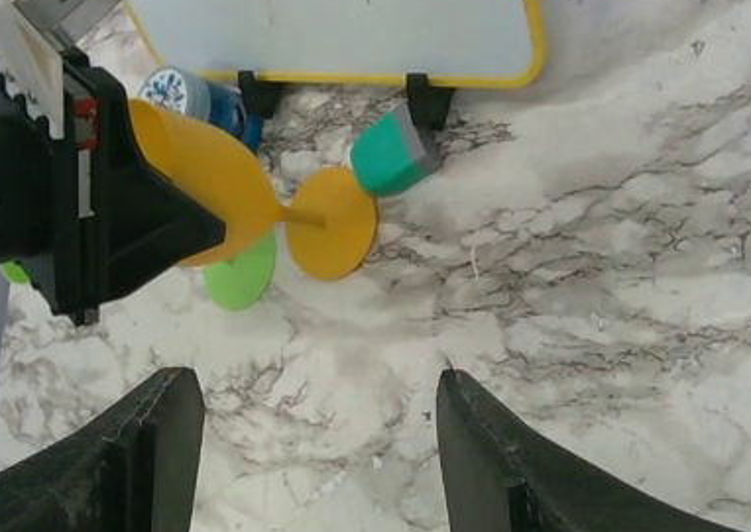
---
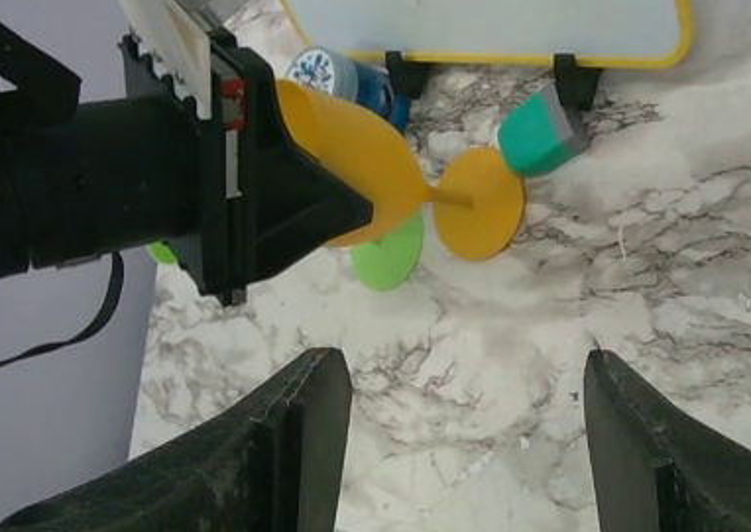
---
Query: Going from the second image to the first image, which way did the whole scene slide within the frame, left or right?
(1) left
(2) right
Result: (1) left
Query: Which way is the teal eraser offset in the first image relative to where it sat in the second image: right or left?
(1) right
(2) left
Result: (2) left
